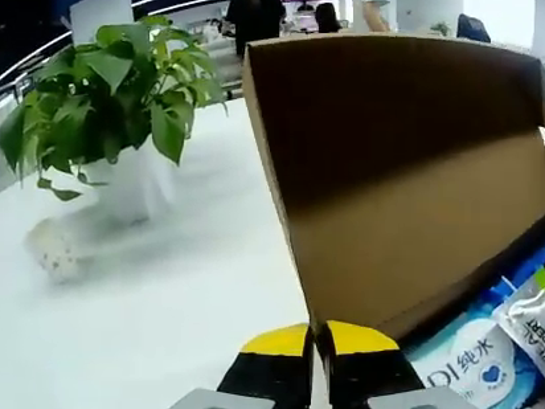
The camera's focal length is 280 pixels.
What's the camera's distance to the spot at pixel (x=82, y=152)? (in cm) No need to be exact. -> 29 centimeters
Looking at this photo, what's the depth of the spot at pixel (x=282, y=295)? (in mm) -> 280 millimeters
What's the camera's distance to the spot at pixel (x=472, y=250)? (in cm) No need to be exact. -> 16 centimeters
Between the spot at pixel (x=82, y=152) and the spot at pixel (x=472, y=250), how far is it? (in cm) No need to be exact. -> 42 centimeters
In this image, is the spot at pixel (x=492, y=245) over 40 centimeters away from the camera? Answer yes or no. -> no
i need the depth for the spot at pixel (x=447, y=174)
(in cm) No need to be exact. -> 16 centimeters
